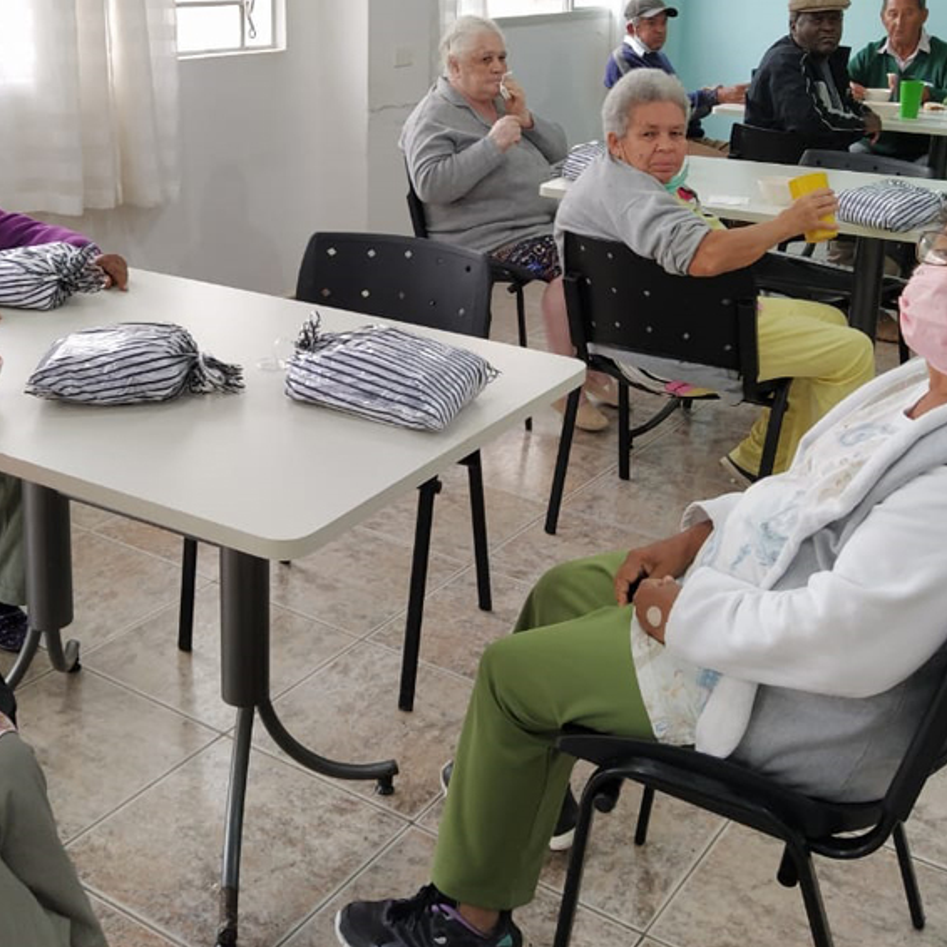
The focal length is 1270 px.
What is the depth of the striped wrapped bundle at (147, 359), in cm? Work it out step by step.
Edge pixels: (25, 387), (242, 374)
Physical size: about 30.8 cm
Size in the image = sqrt((242 - 25)^2 + (387 - 374)^2) = 217 px
Depth = focal length * physical size / size in the image = 1270 * 30.8 / 217 = 180.3 cm
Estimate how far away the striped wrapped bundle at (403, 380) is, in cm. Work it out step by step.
Edge pixels: (291, 351), (476, 398)
Physical size: about 26.7 cm
Size in the image = sqrt((476 - 291)^2 + (398 - 351)^2) = 191 px
Depth = focal length * physical size / size in the image = 1270 * 26.7 / 191 = 177.5 cm
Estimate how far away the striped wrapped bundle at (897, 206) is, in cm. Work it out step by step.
Edge pixels: (837, 195), (939, 214)
Physical size: about 26.6 cm
Size in the image = sqrt((939 - 837)^2 + (214 - 195)^2) = 104 px
Depth = focal length * physical size / size in the image = 1270 * 26.6 / 104 = 324.8 cm
